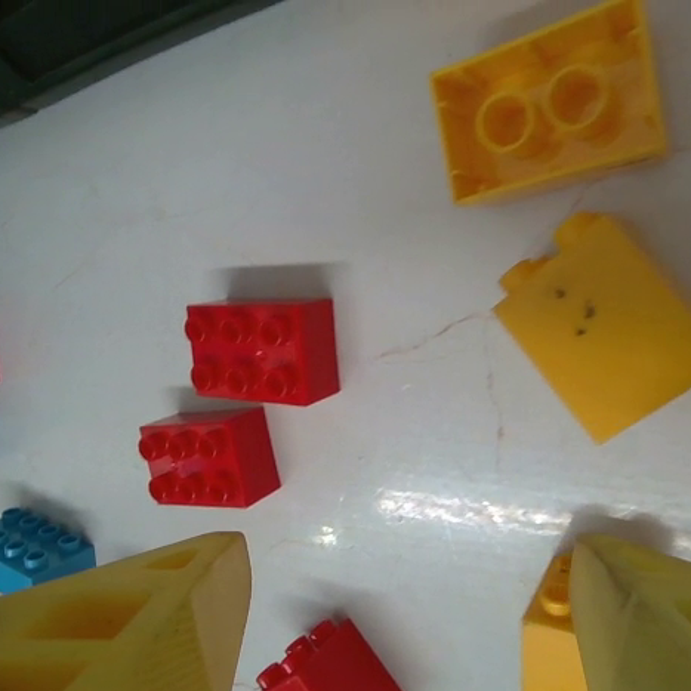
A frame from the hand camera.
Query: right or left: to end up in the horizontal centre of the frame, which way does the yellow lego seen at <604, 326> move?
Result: Left.
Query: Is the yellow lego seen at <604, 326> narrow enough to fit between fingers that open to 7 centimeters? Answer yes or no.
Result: Yes.
